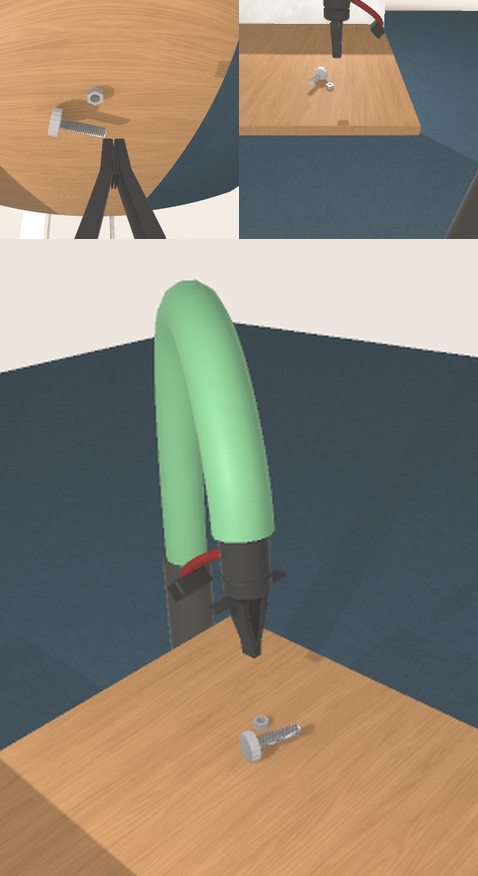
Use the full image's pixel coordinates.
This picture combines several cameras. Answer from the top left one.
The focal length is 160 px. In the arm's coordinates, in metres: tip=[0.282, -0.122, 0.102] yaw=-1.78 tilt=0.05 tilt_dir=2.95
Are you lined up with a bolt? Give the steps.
Bolt: pixel (72, 125)
Going straight down, the gripper lands at: (107, 75)
Error right in the image ≈ -0.044 m
Error up in the image ≈ -0.061 m
Image right, in the arm's axes = (cos(yaw), sin(yaw)) = (cos(-1.78), sin(-1.78)) = (-0.208, -0.978)
Image up, in the arm's axes = (-sin(yaw), cos(yaw)) = (0.978, -0.208)
Move = error right × image right + error up × image up = -0.044 × (-0.208, -0.978) + (-0.061) × (0.978, -0.208) = (-0.051, 0.056) m
Goal = tip + move = (0.282, -0.122) + (-0.051, 0.056) = (0.231, -0.066) m
Length of the move = √((-0.051)² + 0.056²) = 0.076 m
Lined up (within 0.02 m)? 0.076 ≥ 0.02, so no
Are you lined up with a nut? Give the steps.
Nut: pixel (93, 99)
Going straight down, the gripper lands at: (107, 75)
Error right in the image ≈ -0.017 m
Error up in the image ≈ -0.032 m
Image right, in the arm's axes = (cos(yaw), sin(yaw)) = (cos(-1.78), sin(-1.78)) = (-0.208, -0.978)
Image up, in the arm's axes = (-sin(yaw), cos(yaw)) = (0.978, -0.208)
Move = error right × image right + error up × image up = -0.017 × (-0.208, -0.978) + (-0.032) × (0.978, -0.208) = (-0.028, 0.023) m
Goal = tip + move = (0.282, -0.122) + (-0.028, 0.023) = (0.254, -0.099) m
Length of the move = √((-0.028)² + 0.023²) = 0.036 m
Lined up (within 0.02 m)? 0.036 ≥ 0.02, so no
